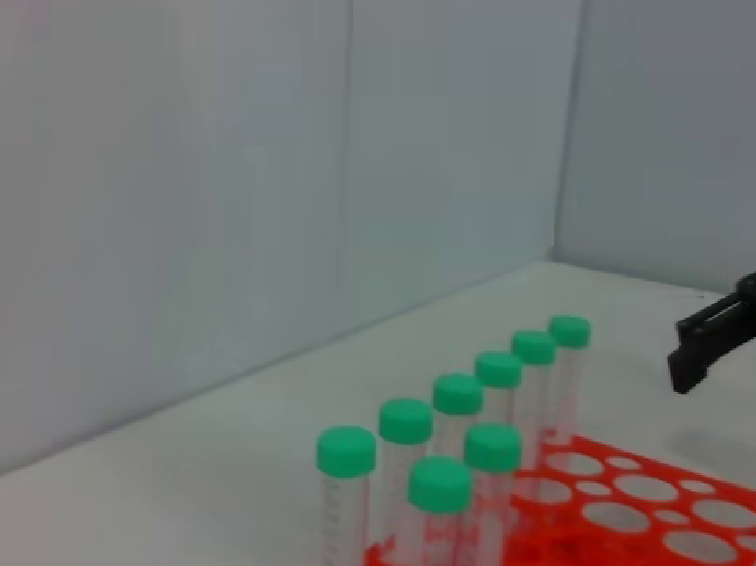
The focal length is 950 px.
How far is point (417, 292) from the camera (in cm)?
84.5
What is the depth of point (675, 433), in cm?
62.8
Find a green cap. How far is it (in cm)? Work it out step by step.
Pixel: (438, 478)
Edge pixels: (410, 485), (471, 485)
Size in pixels = 471 − 410 = 61 px
Physical size ≈ 1.9 cm
Distance from the camera = focal length × physical size ÷ size in pixels = 950 × 1.9 ÷ 61 = 29.6 cm
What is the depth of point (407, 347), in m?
0.757
